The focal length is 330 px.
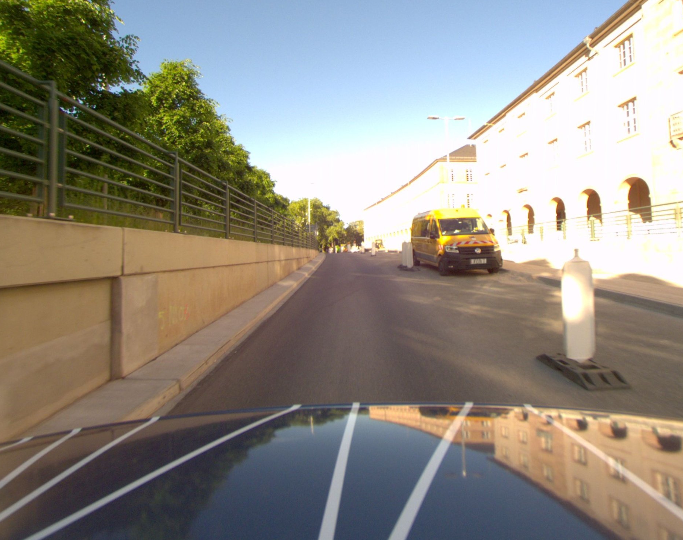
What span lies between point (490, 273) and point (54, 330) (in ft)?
38.0

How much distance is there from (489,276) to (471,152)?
47111 millimetres

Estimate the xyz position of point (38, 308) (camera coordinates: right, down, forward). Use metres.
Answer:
(-2.35, 0.28, 2.76)

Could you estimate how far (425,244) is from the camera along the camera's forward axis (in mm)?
13878

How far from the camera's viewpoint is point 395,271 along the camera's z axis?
48.7 ft

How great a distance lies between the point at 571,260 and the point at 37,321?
1838 centimetres

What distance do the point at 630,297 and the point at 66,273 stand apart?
9.13 metres

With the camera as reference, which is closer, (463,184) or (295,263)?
(295,263)

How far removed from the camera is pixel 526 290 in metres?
8.70

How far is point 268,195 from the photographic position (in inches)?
1474

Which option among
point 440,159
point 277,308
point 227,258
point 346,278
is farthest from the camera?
point 440,159

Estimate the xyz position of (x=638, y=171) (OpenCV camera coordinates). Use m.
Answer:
(16.45, -5.38, 17.19)

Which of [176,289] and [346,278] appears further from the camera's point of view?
[346,278]

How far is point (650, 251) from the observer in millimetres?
11823

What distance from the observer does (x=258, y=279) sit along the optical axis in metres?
8.60

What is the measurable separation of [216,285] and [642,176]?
22232mm

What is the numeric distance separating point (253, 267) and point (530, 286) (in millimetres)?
7546

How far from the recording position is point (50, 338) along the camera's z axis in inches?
117

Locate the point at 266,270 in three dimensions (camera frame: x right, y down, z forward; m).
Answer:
(-2.04, -0.01, 9.40)

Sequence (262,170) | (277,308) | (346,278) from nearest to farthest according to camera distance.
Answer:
(277,308) < (346,278) < (262,170)

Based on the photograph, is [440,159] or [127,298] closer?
[127,298]

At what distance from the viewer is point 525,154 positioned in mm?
27771

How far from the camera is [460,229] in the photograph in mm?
13753
